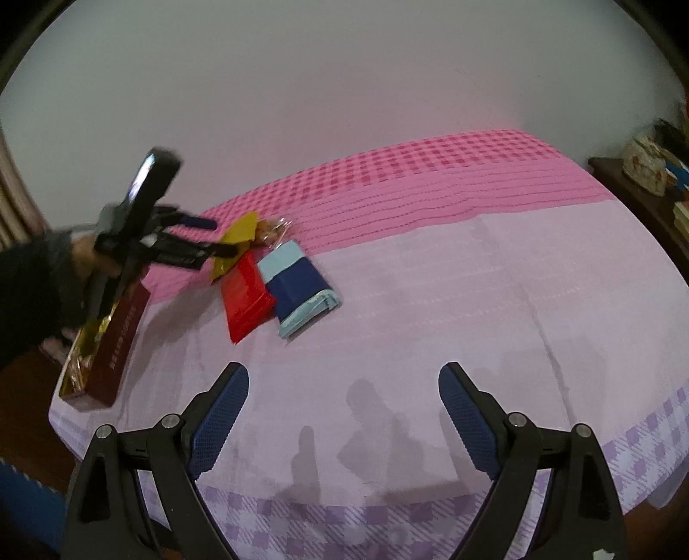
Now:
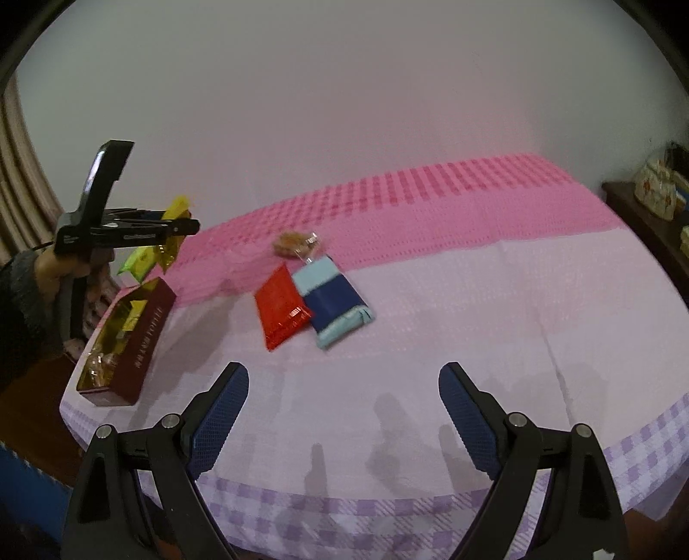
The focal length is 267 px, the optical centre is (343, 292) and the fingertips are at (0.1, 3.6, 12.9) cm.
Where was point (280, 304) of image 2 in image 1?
[245, 294]
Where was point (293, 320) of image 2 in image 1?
[257, 310]
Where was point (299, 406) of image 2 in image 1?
[266, 400]
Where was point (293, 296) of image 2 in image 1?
[258, 284]
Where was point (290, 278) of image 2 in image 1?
[255, 266]
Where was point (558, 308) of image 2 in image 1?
[547, 285]
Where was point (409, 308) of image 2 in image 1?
[379, 290]
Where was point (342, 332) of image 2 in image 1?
[305, 319]
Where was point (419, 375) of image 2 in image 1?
[391, 363]
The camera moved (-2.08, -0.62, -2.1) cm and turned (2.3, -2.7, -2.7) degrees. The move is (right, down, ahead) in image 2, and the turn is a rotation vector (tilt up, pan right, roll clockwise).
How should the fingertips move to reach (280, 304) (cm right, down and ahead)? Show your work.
In image 1: (245, 294)
Lens distortion: too large to triangulate
Estimated depth ≈ 28.3 cm
Right of the camera = (x − centre x) × depth / focal length = (280 − 343) × 28.3 / 267 = -6.7 cm
Down from the camera = (y − centre y) × depth / focal length = (304 − 292) × 28.3 / 267 = 1.3 cm
Offset = (right, down, depth) − fingertips = (-6.7, 1.3, 28.3) − (0.1, 3.6, 12.9) = (-6.8, -2.3, 15.4) cm
Between the fingers? no
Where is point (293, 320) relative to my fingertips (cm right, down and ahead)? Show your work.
In image 1: (257, 310)
Lens distortion: too large to triangulate
Estimated depth ≈ 26.3 cm
Right of the camera = (x − centre x) × depth / focal length = (293 − 343) × 26.3 / 267 = -4.9 cm
Down from the camera = (y − centre y) × depth / focal length = (320 − 292) × 26.3 / 267 = 2.8 cm
Offset = (right, down, depth) − fingertips = (-4.9, 2.8, 26.3) − (0.1, 3.6, 12.9) = (-5.0, -0.8, 13.4) cm
Between the fingers? no
